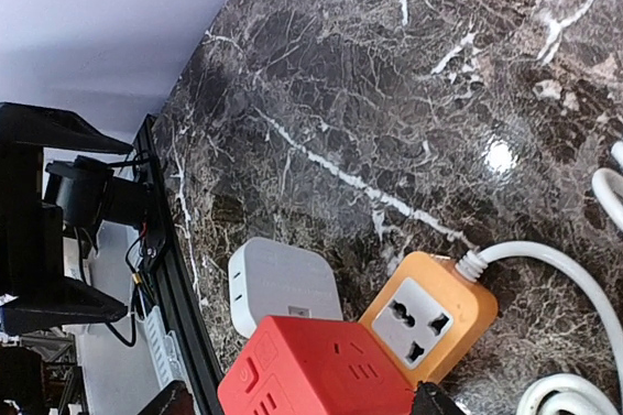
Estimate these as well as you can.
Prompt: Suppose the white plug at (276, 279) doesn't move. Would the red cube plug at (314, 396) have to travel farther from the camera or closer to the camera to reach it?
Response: Farther.

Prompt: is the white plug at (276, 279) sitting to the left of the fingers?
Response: Yes.

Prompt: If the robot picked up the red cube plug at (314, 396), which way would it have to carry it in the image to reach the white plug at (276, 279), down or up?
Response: Up.

